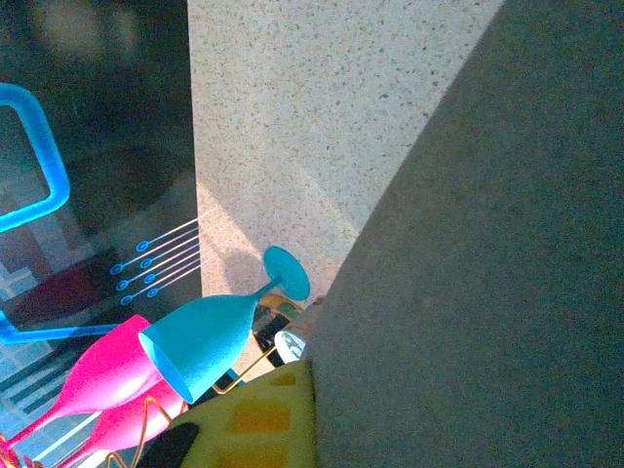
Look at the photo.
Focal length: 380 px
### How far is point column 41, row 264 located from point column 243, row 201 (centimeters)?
Approx. 22.2 cm

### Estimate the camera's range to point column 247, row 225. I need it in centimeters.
Approx. 46.3 cm

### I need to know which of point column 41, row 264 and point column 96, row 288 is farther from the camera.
Point column 96, row 288

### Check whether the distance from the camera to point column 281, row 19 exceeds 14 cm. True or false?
True

